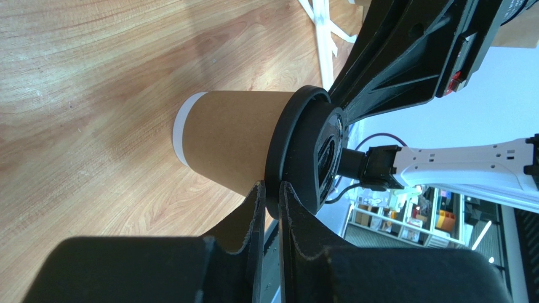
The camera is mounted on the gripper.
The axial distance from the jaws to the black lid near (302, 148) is 0.6 inches.
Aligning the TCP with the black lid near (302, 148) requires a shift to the right.
